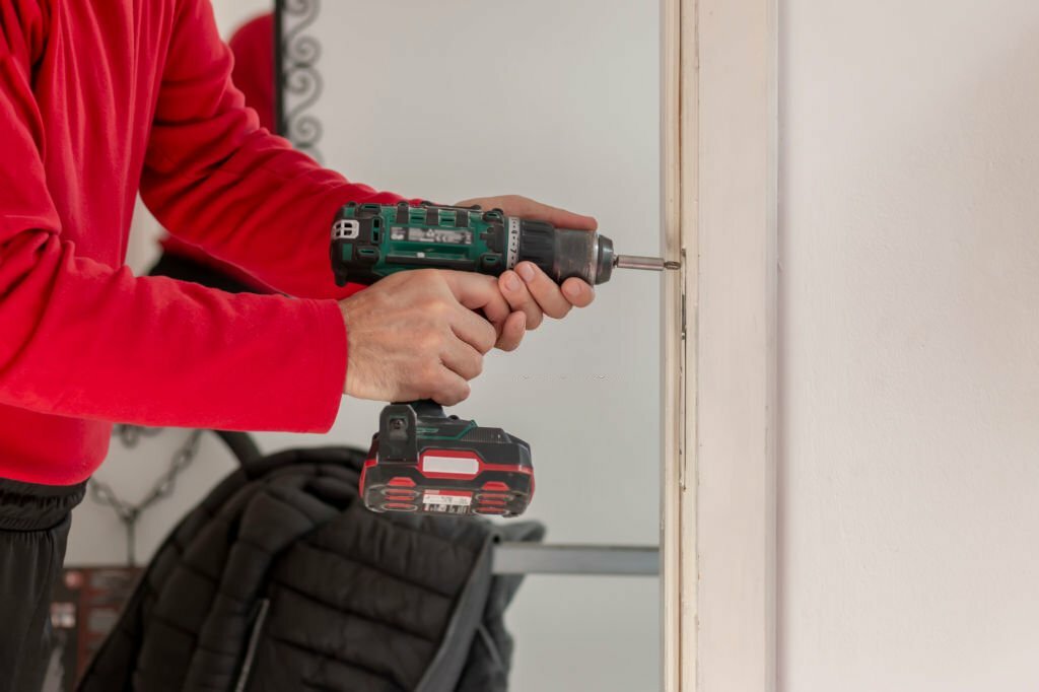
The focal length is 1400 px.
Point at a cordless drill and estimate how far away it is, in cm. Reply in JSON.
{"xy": [422, 429], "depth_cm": 96.7}
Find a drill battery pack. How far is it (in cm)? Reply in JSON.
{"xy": [443, 466], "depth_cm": 96.6}
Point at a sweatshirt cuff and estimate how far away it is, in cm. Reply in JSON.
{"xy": [328, 363], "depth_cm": 92.0}
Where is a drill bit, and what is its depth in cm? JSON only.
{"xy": [644, 263], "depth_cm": 102.3}
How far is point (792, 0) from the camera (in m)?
0.984
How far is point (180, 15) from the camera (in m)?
1.129
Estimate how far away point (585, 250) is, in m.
1.014
